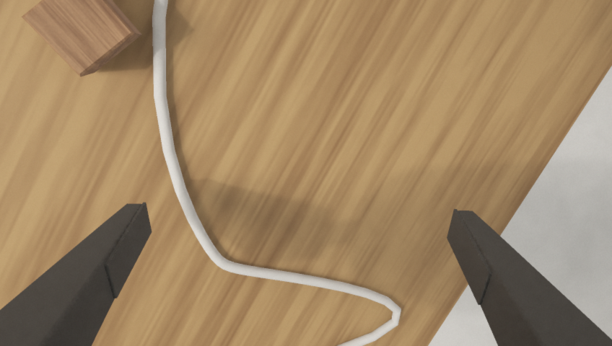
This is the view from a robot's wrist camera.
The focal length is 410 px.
In this picture, how far from the camera is the cube?
(a) 6.0 cm (b) 12.2 cm
(b)
Tell me how the hand must move, in its own frame, to be at point 382,59.
(a) 3.4 cm to the right / 4.1 cm up / 5.6 cm forward (b) 3.4 cm to the left / 4.1 cm up / 5.6 cm forward (c) 3.4 cm to the left / 4.1 cm down / 5.6 cm forward (d) 3.4 cm to the right / 4.1 cm down / 5.6 cm forward
(a)
how should the end effector move to reach point 333,58, relative to itself
(a) 1.3 cm to the right / 4.3 cm up / 5.1 cm forward (b) 1.3 cm to the right / 4.3 cm down / 5.1 cm forward
(a)
Is the cube on the left or right of the gripper as seen in the photo?
(a) right (b) left
(b)
How far away along the pointing direction is point 463,323 from the gripper fingertips?
(a) 2.1 cm (b) 4.1 cm (c) 1.1 cm (d) 0.6 cm
(b)
Could you tell me the side and height adjustment to line the gripper up with point 463,323?
(a) 8.9 cm to the left / 10.0 cm up (b) 8.9 cm to the left / 10.0 cm down (c) 8.9 cm to the right / 10.0 cm up (d) 8.9 cm to the right / 10.0 cm down
(d)
Please report the up or down distance, in the wrist camera image, between the gripper's pointing line and the cube.
(a) 6.1 cm down (b) 6.1 cm up
(b)
